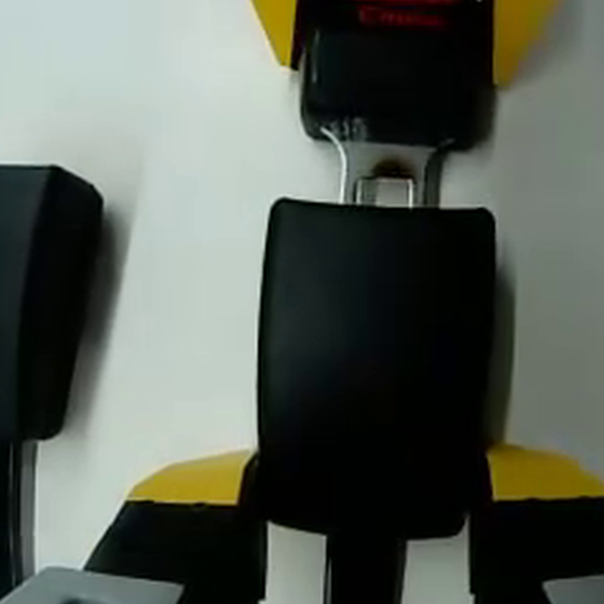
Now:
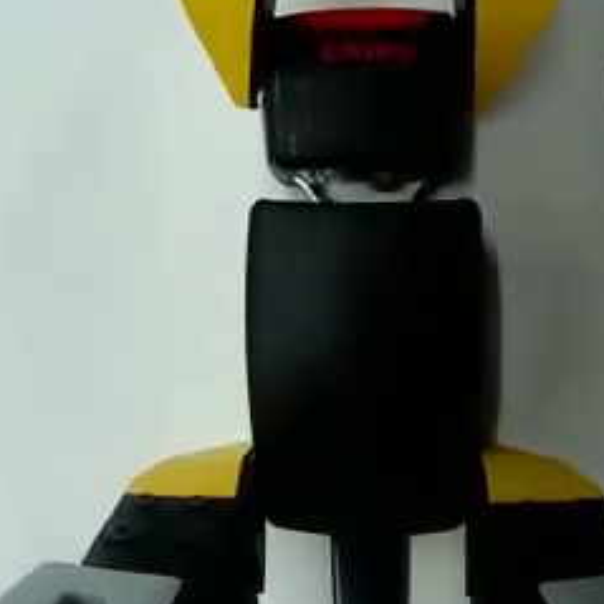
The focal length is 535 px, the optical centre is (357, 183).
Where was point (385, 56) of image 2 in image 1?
moved
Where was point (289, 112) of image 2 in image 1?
moved
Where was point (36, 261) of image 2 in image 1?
out of view
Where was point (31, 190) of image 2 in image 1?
out of view
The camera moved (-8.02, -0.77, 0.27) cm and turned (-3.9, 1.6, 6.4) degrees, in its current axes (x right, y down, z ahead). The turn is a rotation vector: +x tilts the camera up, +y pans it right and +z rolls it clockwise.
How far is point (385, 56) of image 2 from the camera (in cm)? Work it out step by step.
In image 1: it moved, so can't triangulate
Estimated depth ≈ 12.9 cm
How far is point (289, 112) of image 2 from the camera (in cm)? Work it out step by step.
In image 1: it moved, so can't triangulate
Estimated depth ≈ 12.9 cm
